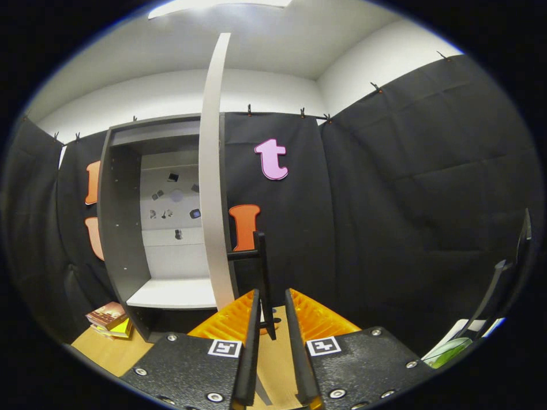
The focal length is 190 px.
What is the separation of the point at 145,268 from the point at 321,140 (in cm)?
127.1

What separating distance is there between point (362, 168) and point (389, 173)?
185 millimetres

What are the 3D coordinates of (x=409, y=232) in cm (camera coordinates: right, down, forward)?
(62.4, 13.7, 69.6)

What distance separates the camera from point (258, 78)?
132.2 cm

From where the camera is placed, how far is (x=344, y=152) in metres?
1.051

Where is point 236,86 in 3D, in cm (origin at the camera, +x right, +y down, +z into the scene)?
(-29.6, -112.8, 124.2)

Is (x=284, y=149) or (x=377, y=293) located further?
(x=284, y=149)

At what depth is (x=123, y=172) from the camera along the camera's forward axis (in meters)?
0.493

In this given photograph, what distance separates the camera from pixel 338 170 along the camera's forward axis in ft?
3.604

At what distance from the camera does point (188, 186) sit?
27.99 inches

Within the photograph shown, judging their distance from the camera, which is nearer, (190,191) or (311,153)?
(190,191)

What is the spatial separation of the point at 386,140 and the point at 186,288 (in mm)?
1141

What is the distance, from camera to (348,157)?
1.025 m

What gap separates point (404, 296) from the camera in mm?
651

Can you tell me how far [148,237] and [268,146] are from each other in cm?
85.3

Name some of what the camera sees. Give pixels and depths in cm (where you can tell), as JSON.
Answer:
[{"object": "shoe cabinet", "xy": [125, 228], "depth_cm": 48.6}, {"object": "black handle", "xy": [262, 274]}]

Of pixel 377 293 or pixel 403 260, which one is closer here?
pixel 403 260

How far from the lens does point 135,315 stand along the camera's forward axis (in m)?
0.379
